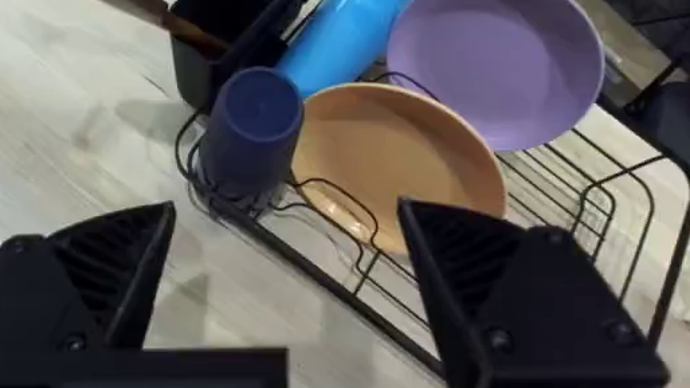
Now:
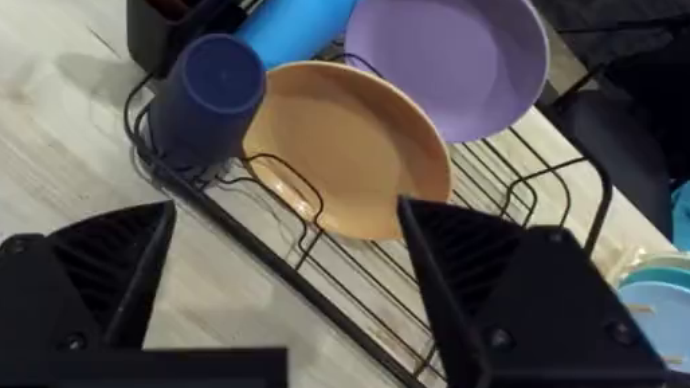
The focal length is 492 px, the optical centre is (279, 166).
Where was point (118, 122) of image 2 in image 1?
[173, 159]
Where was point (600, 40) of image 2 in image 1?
[684, 28]
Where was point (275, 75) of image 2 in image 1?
[315, 101]
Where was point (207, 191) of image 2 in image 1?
[262, 219]
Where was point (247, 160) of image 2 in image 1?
[299, 186]
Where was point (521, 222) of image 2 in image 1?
[599, 229]
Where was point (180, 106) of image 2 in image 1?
[224, 139]
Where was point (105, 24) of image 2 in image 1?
[158, 70]
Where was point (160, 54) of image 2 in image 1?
[206, 92]
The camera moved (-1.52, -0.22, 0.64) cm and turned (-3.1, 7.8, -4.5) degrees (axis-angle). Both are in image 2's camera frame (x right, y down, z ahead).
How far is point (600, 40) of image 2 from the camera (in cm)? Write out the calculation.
Same point in image 1: (684, 28)
Lens distortion: small
With the camera's turn undone = (684, 28) rotated by (3.1, -7.8, 4.5) degrees = (596, 41)
Disparity in x = 596 − 600 = -4 px, too small to triangulate
Depth by eye ≈ 214.8 cm
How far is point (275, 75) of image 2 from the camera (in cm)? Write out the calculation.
Same point in image 1: (315, 101)
Lens distortion: small
With the camera's turn undone = (315, 101) rotated by (3.1, -7.8, 4.5) degrees = (254, 74)
Disparity in x = 254 − 275 = -21 px
Pixels from centre = 254 − 279 = -25 px
Depth = (focal length × move right − pixels from centre × move ahead) ÷ disparity = (492 × (-1.52) − (-25) × 0.64) ÷ (-21) = (-747.84 − (-16)) ÷ (-21) = -731.84 ÷ (-21) = 34.8 cm
